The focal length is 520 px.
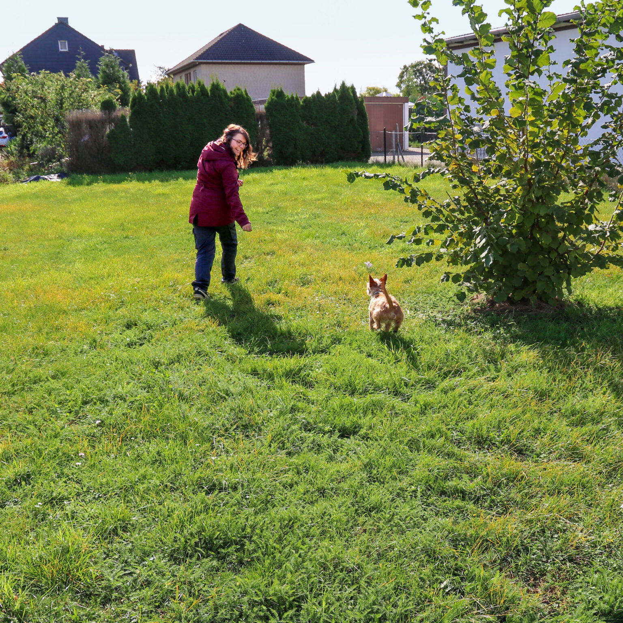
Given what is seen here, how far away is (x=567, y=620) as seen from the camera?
2.16 meters

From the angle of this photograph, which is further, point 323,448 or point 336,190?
point 336,190

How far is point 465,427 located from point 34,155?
77.7ft

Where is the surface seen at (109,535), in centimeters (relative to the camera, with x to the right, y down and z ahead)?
(-101, 112, 260)

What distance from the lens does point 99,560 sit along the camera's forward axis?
244 centimetres

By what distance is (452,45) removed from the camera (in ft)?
67.1

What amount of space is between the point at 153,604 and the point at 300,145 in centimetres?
1923

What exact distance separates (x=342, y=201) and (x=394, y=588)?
10437 millimetres

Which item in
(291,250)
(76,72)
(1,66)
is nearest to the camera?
(291,250)

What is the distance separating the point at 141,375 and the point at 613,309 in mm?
4584

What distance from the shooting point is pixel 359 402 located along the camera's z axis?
370cm

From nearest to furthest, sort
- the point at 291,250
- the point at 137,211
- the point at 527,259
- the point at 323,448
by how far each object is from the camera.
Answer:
the point at 323,448
the point at 527,259
the point at 291,250
the point at 137,211

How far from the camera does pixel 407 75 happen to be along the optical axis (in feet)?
261

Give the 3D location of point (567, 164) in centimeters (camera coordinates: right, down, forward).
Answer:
(233, -134, 475)

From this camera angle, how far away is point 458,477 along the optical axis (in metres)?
3.00

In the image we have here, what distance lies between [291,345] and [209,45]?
123 ft

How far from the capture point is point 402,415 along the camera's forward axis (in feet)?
11.7

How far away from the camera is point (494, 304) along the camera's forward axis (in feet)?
18.1

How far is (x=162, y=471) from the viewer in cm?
304

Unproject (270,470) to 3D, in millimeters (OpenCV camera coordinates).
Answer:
(-239, 933, 3055)

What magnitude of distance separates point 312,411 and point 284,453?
1.56ft

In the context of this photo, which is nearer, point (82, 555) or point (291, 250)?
point (82, 555)

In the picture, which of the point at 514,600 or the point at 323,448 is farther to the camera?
the point at 323,448
